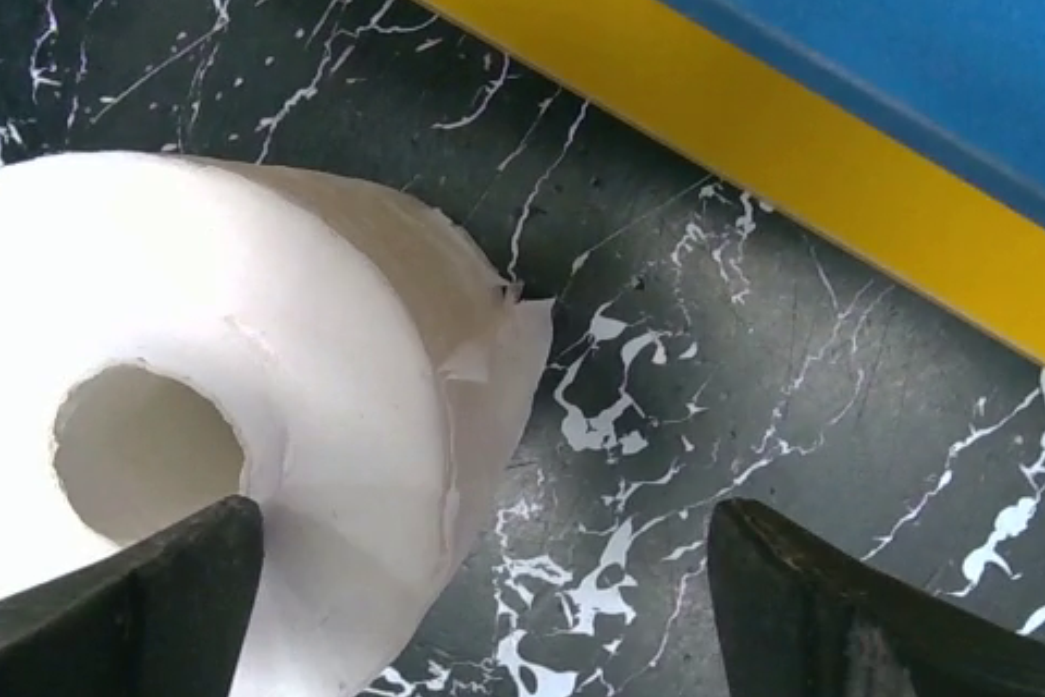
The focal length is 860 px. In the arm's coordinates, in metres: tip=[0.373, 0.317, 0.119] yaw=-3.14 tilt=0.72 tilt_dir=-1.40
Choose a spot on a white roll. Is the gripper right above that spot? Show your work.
White roll: at (125, 338)
Spot straight below the gripper: (534, 429)
Offset right in the picture: about -0.061 m
Offset up in the picture: about 0.030 m
Picture right, in the arm's axes = (cos(yaw), sin(yaw)) = (cos(-3.14), sin(-3.14)) = (-1.000, -0.002)
Picture up, in the arm's axes = (-sin(yaw), cos(yaw)) = (0.002, -1.000)
Move = offset right * picture right + offset up * picture up = -0.061 * (-1.000, -0.002) + 0.030 * (0.002, -1.000) = (0.061, -0.030) m
New position = tip + move = (0.373, 0.317) + (0.061, -0.030) = (0.434, 0.287) m
Length of the move = sqrt(0.061^2 + (-0.030)^2) = 0.068 m
Lined up (within 0.02 m)? 0.068 >= 0.02, so no
